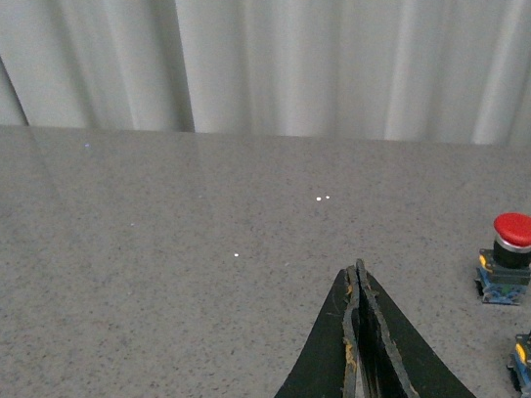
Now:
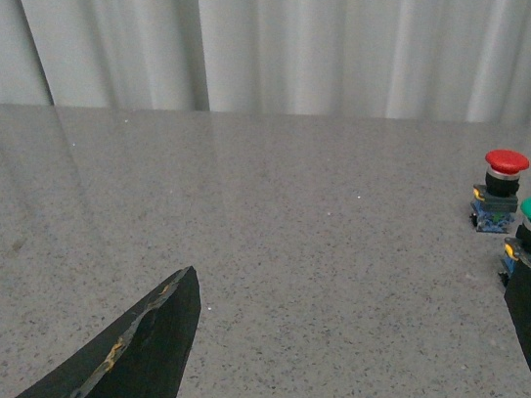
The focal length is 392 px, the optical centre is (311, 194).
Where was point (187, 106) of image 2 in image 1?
[171, 125]
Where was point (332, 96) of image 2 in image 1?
[327, 116]
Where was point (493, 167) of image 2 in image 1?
[503, 237]
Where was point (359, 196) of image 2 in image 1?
[350, 250]
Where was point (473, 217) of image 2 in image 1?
[479, 283]
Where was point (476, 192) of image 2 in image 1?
[483, 259]
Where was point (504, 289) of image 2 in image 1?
[513, 393]
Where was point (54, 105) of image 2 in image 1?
[28, 125]
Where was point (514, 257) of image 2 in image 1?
[527, 365]
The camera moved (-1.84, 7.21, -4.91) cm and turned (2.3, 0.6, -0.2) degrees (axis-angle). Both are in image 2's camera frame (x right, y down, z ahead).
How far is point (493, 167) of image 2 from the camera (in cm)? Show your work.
Same point in image 1: (503, 237)
Lens distortion: small
Without the rotation = (503, 237) rotated by (-2.3, -0.6, 0.2) degrees = (499, 253)
Disparity in y = 253 - 167 = 86 px
Pixels from centre = 253 - 194 = 59 px
Depth = (focal length * move down - pixels from centre * move ahead) / disparity = (392 * 7.21 - 59 * (-4.91)) / 86 = (2826.32 - (-289.69)) / 86 = 3116.01 / 86 = 36.2 cm
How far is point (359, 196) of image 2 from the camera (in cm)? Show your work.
Same point in image 1: (350, 250)
Lens distortion: small
Without the rotation = (350, 250) rotated by (-2.3, -0.6, 0.2) degrees = (346, 266)
Disparity in y = 266 - 196 = 70 px
Pixels from centre = 266 - 194 = 72 px
Depth = (focal length * move down - pixels from centre * move ahead) / disparity = (392 * 7.21 - 72 * (-4.91)) / 70 = (2826.32 - (-353.52)) / 70 = 3179.84 / 70 = 45.4 cm
